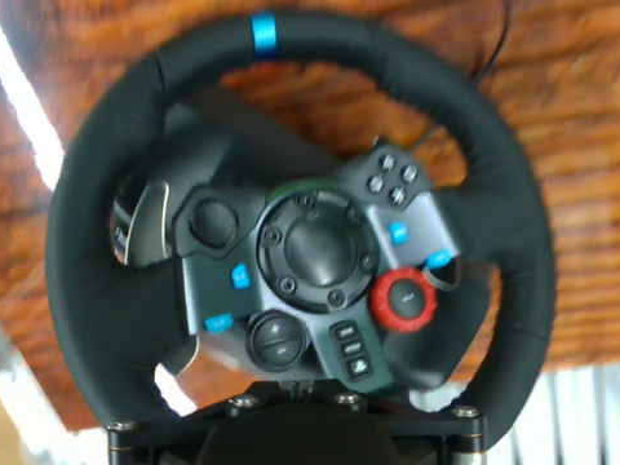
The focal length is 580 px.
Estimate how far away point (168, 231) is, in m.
0.337
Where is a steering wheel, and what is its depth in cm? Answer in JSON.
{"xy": [300, 251], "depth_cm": 31.8}
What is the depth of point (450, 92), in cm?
34.0
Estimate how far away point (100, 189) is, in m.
0.282
